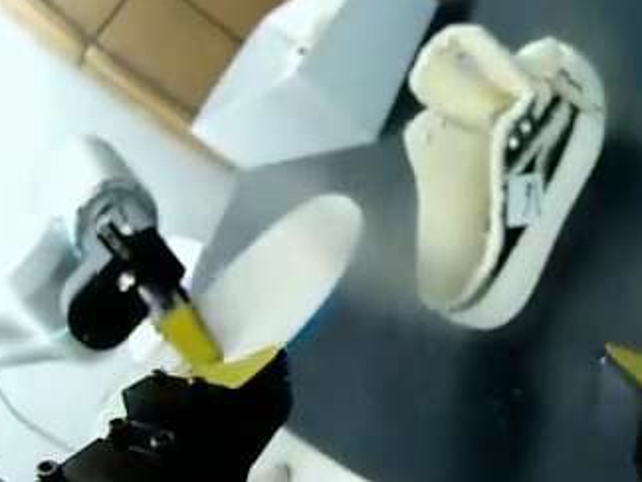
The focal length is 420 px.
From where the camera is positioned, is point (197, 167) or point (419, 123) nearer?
point (419, 123)

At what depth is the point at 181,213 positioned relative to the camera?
1.581 meters

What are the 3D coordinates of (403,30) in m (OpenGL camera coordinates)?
(0.104, 0.301, -0.542)

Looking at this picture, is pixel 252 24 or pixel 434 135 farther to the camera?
pixel 252 24

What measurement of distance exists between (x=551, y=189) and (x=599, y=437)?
178mm

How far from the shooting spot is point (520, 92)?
25.6 cm

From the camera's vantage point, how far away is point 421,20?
0.562 meters

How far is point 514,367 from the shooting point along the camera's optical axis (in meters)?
0.265

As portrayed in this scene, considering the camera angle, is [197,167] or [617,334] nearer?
[617,334]

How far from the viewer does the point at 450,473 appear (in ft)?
0.872

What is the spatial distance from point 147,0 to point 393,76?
1268mm

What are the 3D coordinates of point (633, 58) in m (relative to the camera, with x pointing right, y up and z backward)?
(0.273, 0.168, -0.276)

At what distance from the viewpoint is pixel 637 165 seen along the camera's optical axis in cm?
24.4

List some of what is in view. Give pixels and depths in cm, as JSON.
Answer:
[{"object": "white shoebox", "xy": [337, 54], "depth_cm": 48.0}, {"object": "insole", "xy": [276, 262], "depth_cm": 28.5}, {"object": "shoe", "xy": [496, 165], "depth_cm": 24.0}]

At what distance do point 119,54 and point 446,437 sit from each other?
4.971 feet

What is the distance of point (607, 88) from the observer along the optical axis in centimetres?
28.9

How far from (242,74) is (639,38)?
699mm

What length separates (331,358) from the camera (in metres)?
0.415
